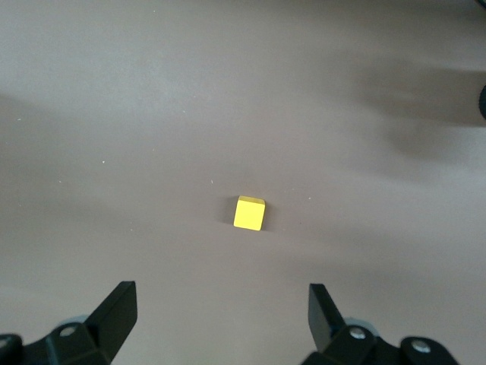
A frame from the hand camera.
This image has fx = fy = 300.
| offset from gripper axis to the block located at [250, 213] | 2.4 centimeters to the right / 3.6 centimeters down |
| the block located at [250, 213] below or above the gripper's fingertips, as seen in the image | above |
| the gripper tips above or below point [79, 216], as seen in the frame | below |
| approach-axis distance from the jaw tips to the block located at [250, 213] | 36.5 centimeters |
